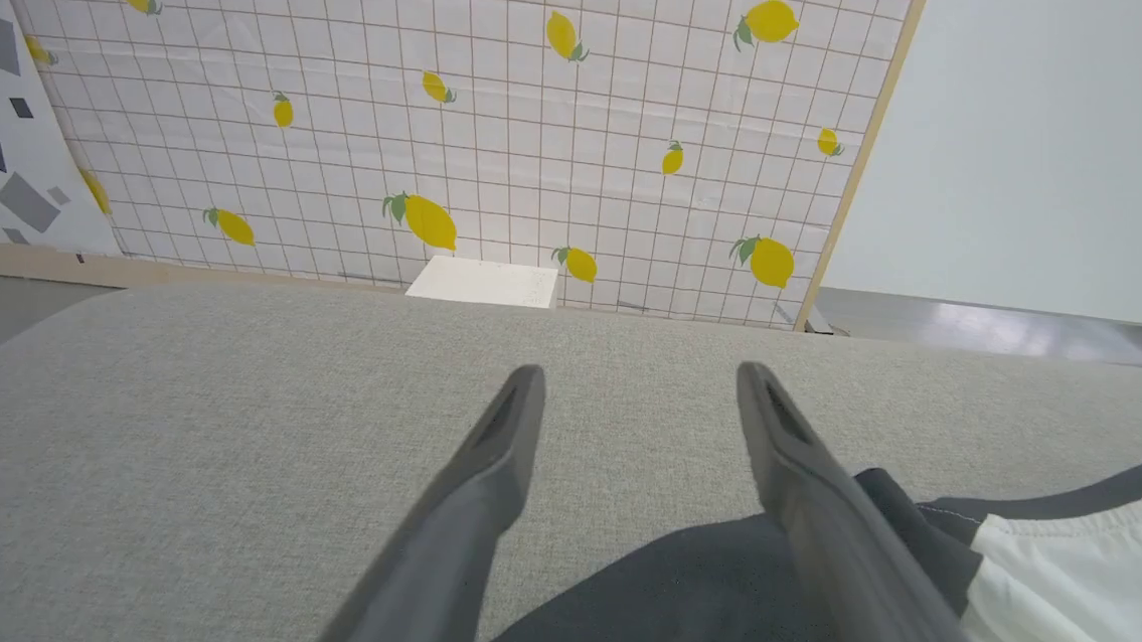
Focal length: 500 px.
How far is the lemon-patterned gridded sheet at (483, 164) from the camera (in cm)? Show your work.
Actual size ≈ 125.8 cm
Opposite edges: (79, 164), (852, 164)
Size in pixels = 852 - 79 = 773 px
Distance from the camera = focal length × actual size / size in pixels = 500 × 125.8 / 773 = 81.4 cm
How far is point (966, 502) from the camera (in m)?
0.240
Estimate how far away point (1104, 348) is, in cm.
119.3
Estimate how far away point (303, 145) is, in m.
0.769
